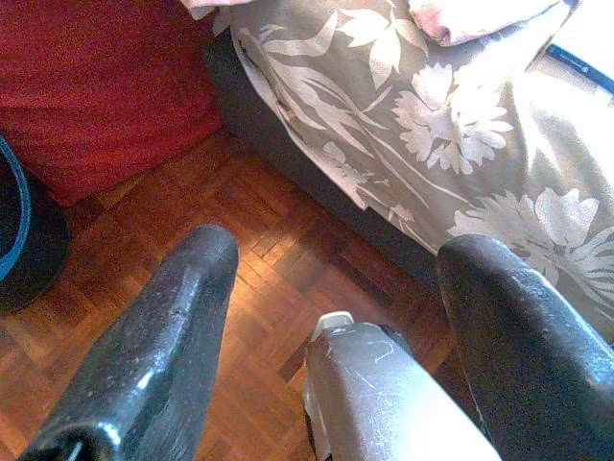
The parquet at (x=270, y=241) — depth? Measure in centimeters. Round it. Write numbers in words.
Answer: seventy centimetres
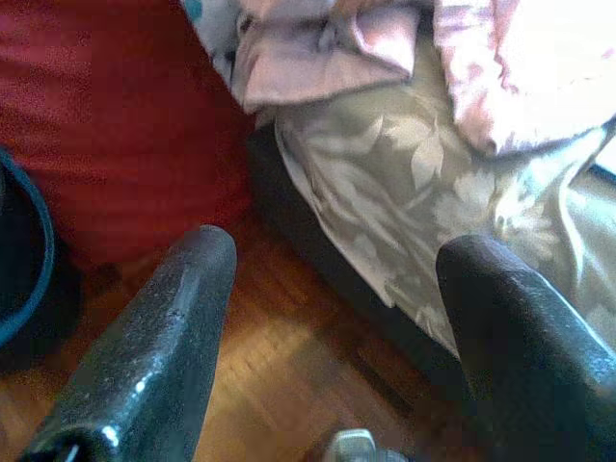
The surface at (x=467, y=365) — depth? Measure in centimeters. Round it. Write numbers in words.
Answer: nine centimetres
